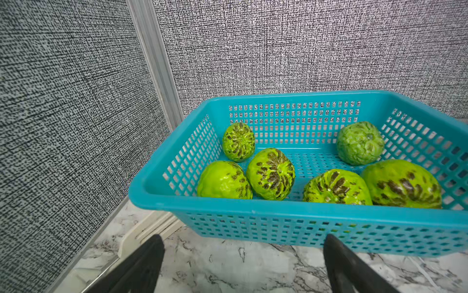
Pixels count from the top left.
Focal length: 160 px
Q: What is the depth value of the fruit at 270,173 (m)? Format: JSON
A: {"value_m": 0.212}
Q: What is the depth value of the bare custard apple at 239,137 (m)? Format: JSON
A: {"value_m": 0.292}
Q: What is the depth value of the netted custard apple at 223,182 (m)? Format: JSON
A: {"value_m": 0.195}
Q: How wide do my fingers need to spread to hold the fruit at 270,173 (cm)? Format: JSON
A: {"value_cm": 6.5}
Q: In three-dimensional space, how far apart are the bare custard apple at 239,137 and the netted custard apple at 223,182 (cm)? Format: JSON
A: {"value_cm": 11.4}
